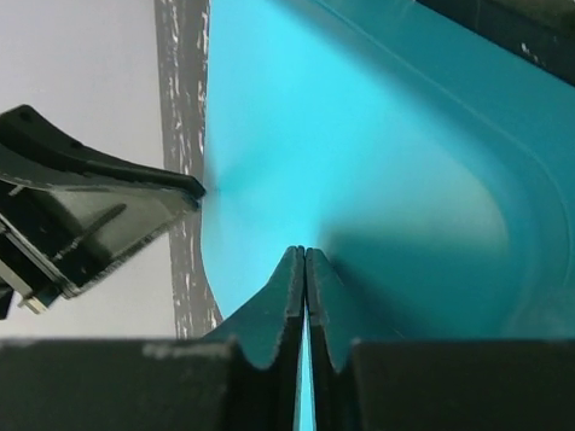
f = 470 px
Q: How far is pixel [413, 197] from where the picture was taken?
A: Around 10.5cm.
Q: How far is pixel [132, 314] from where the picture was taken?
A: Around 83.5cm.
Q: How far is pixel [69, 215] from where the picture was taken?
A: Around 25.0cm.
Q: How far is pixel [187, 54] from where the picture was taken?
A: Around 52.8cm.
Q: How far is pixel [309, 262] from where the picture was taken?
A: Around 12.8cm.
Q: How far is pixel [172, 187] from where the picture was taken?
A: Around 24.5cm.
